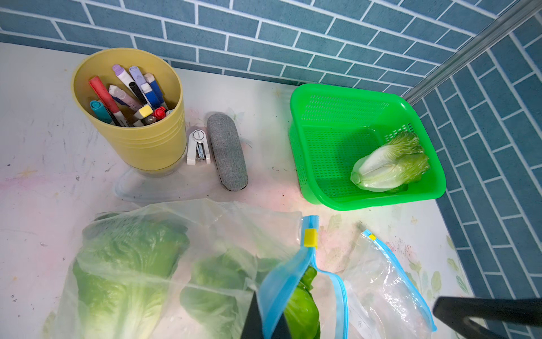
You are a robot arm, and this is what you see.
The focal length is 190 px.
Q1. How far is the green basket located at column 347, row 121 located from the grey fabric case located at column 221, row 128?
A) 8.9 inches
B) 22.6 inches
C) 14.2 inches
D) 35.8 inches
A1. C

Q2. Which is at less depth: the green basket or the grey fabric case?
A) the green basket
B) the grey fabric case
A2. B

Q3. Teleop here, how wide is the grey fabric case so I can set the jaws?
A) 1.2 inches
B) 2.2 inches
A3. B

Q4. I'd like the real length of the grey fabric case, please.
A) 16.6 inches
B) 6.4 inches
C) 10.3 inches
D) 4.0 inches
A4. B

